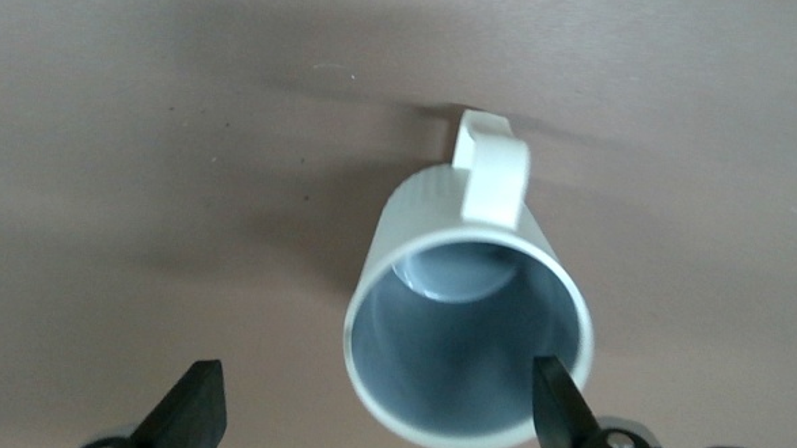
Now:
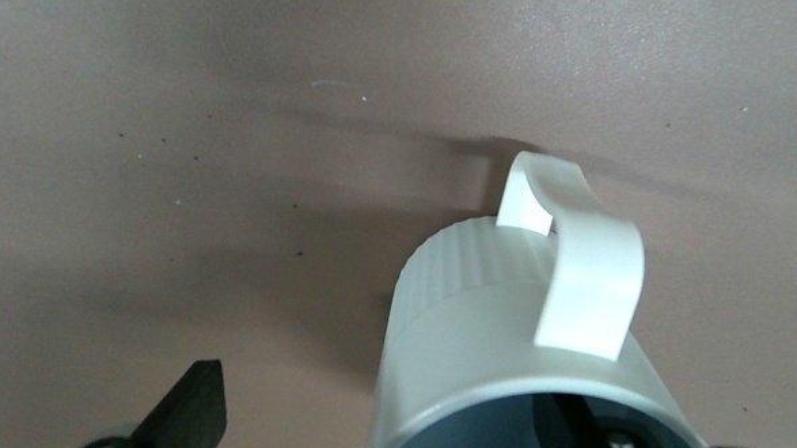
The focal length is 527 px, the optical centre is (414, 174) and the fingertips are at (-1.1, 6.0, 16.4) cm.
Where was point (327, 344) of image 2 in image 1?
[330, 269]
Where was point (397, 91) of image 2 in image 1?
[377, 71]
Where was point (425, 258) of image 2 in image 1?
[399, 191]
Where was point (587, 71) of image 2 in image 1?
[516, 53]
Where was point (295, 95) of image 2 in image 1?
[301, 75]
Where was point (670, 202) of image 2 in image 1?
[580, 149]
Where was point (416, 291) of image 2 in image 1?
[390, 211]
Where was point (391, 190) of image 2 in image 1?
[375, 146]
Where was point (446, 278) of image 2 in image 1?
[411, 199]
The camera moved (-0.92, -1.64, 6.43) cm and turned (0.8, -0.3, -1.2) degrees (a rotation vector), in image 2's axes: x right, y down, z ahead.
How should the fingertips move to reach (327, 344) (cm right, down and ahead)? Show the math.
Match in image 1: (330, 269)
Lens distortion: small
With the camera's turn undone = (330, 269) rotated by (-0.8, 0.3, 1.2) degrees = (331, 275)
Shift in y = 275 - 344 = -69 px
Pixels from centre = 275 - 174 = 101 px
Depth = (focal length * move down - pixels from centre * move ahead) / shift = (527 * (-1.64) - 101 * 6.43) / (-69) = (-864.28 - 649.43) / (-69) = -1513.71 / (-69) = 21.9 cm
Right of the camera = (x - centre x) * depth / focal length = (327 - 414) * 21.9 / 527 = -3.6 cm
Down from the camera = (y - centre y) * depth / focal length = (344 - 174) * 21.9 / 527 = 7.1 cm
From the fingertips = (right, down, depth) - fingertips = (-3.6, 7.1, 21.9) - (-1.1, 6.0, 16.4) = (-2.5, 1.1, 5.5) cm
Between the fingers? no
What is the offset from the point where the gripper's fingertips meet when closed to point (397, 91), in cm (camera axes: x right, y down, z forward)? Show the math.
Match in image 1: (377, 71)
Lens distortion: small
With the camera's turn undone = (377, 71) rotated by (-0.8, 0.3, 1.2) degrees = (382, 78)
Shift in x = 382 - 397 = -15 px
Pixels from centre = 382 - 414 = -32 px
Depth = (focal length * move right - pixels from centre * move ahead) / shift = (527 * (-0.92) - (-32) * 6.43) / (-15) = (-484.84 - (-205.76)) / (-15) = -279.08 / (-15) = 18.6 cm
Right of the camera = (x - centre x) * depth / focal length = (397 - 414) * 18.6 / 527 = -0.6 cm
Down from the camera = (y - centre y) * depth / focal length = (91 - 174) * 18.6 / 527 = -2.9 cm
From the fingertips = (right, down, depth) - fingertips = (-0.6, -2.9, 18.6) - (-1.1, 6.0, 16.4) = (0.5, -8.9, 2.2) cm
Between the fingers? no
